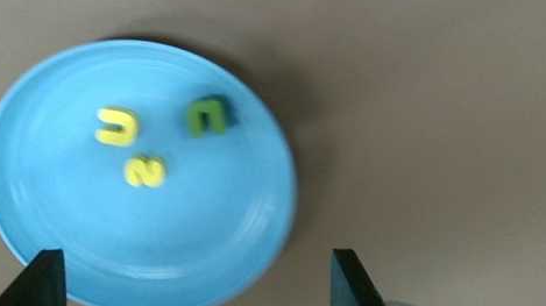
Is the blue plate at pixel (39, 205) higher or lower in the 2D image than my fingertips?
higher
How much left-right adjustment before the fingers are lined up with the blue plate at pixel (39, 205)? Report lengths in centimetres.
left: 11.7 centimeters
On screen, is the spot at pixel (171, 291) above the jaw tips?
no
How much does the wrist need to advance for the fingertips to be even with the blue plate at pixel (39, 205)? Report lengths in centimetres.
approx. 13.6 centimeters
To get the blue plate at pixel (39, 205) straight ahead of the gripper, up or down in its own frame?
down
